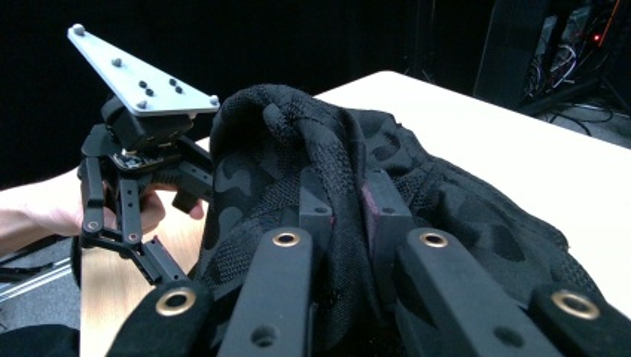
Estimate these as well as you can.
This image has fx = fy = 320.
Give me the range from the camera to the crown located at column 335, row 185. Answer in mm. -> It's about 89 mm away.
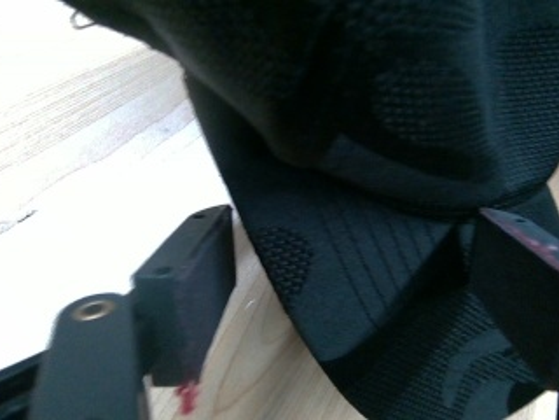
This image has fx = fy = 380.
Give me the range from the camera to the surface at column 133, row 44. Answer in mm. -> It's about 235 mm away.
